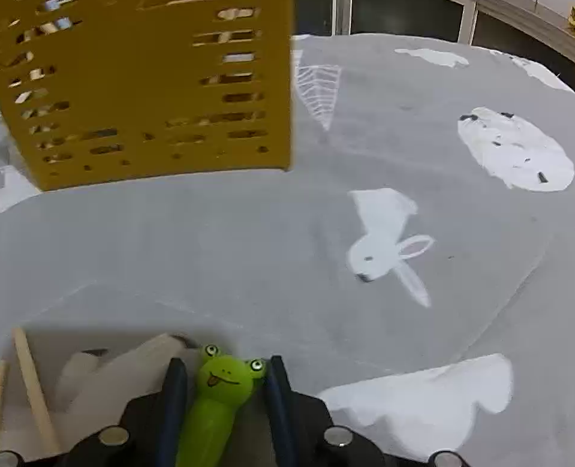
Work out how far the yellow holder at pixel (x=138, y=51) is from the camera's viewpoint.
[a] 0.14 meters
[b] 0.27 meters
[a] 0.14 meters
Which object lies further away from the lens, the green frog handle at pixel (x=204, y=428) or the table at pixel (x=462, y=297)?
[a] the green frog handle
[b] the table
[b] the table
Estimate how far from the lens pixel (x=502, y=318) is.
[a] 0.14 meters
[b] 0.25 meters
[a] 0.14 meters
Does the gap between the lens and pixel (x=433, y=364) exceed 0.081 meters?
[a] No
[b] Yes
[b] Yes
